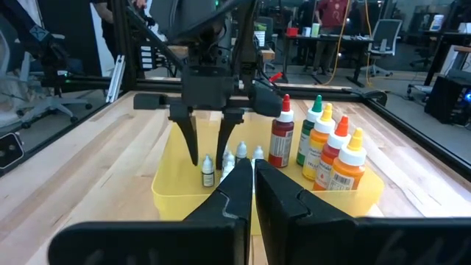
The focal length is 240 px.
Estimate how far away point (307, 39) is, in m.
3.960
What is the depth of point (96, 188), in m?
0.334
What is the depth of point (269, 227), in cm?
8.3
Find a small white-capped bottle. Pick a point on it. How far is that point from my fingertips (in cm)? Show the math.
Where the fingertips would meet: pixel (256, 172), depth: about 10.9 cm
Small white-capped bottle: pixel (207, 168), depth: about 33.8 cm
Forward = object depth - fingertip depth = 33.8 - 10.9 = 22.9 cm
Right of the fingertips: about -4.8 cm
Down from the fingertips: about 3.4 cm
Total distance = sqrt(forward^2 + right^2 + down^2) = sqrt(22.9^2 + (-4.8)^2 + 3.4^2) = 23.6 cm
